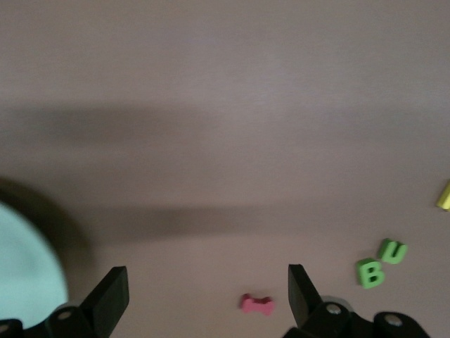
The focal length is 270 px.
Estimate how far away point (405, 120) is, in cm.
26.3
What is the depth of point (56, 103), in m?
0.215
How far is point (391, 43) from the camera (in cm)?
24.5
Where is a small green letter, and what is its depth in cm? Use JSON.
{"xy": [370, 274], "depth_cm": 28.9}
